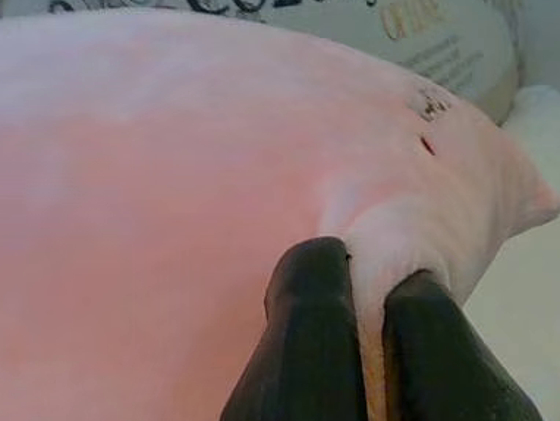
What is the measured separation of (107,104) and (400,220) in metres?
0.103

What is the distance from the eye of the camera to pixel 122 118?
0.167 m

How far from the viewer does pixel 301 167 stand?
5.89 inches

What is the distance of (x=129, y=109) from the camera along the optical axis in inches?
6.68

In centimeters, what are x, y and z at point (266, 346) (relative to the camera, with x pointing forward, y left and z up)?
(7.0, 0.2, -1.6)

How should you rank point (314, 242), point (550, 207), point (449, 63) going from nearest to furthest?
point (314, 242)
point (550, 207)
point (449, 63)

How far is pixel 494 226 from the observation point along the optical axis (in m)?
0.161

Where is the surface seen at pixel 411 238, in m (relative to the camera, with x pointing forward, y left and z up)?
(0.095, -0.022, -0.005)

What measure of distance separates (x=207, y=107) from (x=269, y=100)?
18mm

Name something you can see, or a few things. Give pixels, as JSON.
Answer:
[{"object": "pillow", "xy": [59, 241]}]

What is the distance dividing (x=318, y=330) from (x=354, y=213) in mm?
50

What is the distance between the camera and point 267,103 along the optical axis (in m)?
0.170

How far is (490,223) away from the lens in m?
0.156

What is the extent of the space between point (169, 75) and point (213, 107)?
23mm

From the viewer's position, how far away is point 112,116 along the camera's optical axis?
0.168 m

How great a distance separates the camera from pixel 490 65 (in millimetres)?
942

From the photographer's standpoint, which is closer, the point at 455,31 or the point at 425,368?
the point at 425,368

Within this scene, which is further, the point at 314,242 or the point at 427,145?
the point at 427,145
